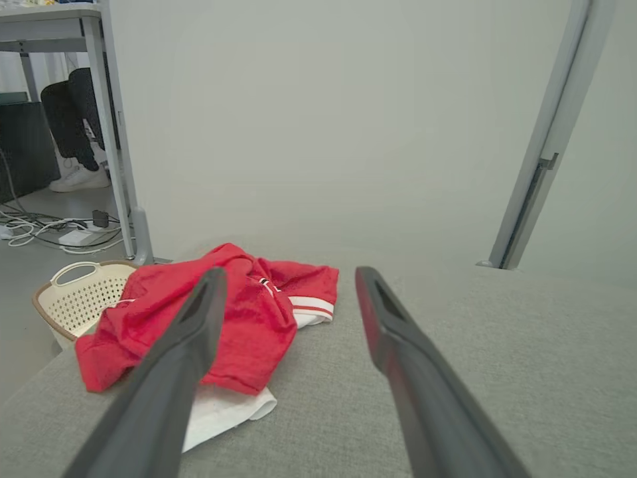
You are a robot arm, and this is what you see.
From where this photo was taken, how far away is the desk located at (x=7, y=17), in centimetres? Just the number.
84.1
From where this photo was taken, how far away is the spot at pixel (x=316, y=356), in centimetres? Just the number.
28.3
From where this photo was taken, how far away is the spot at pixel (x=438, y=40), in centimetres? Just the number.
64.9
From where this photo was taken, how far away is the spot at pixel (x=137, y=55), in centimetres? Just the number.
76.3
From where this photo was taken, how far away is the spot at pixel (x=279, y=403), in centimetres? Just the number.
23.8
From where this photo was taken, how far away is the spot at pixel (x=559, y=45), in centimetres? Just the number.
61.4
